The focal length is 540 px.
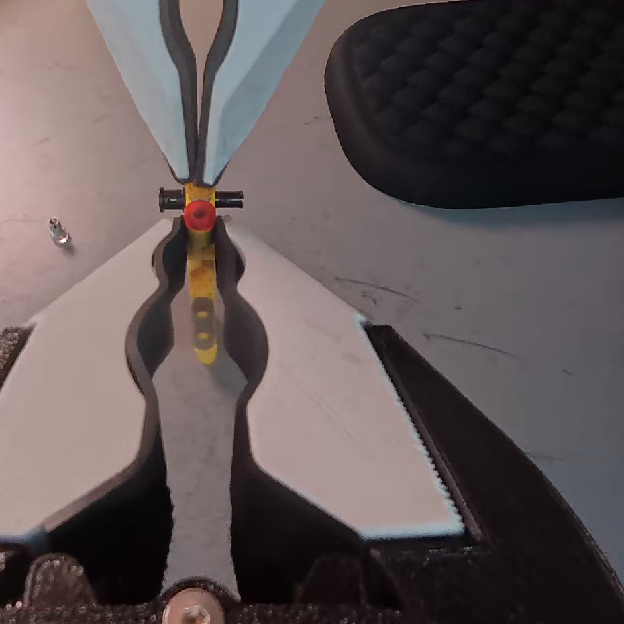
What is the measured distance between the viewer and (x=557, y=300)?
0.794 feet

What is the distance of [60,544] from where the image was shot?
0.199ft

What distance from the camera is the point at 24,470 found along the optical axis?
6.6 cm

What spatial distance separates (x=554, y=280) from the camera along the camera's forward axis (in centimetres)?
24.6

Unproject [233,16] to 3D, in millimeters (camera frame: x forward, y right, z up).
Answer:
(99, -16, 57)

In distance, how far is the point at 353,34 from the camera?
10.92 inches

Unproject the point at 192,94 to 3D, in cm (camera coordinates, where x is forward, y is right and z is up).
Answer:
(10.7, -2.6, 4.6)

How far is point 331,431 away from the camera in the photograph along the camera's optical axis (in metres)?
0.080

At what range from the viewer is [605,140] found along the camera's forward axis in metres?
0.258

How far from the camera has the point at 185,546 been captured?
17.8cm

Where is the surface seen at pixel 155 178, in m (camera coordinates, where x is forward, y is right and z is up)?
(0.245, -0.076, 0.065)

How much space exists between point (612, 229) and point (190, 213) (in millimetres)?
205

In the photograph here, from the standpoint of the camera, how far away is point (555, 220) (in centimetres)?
26.1
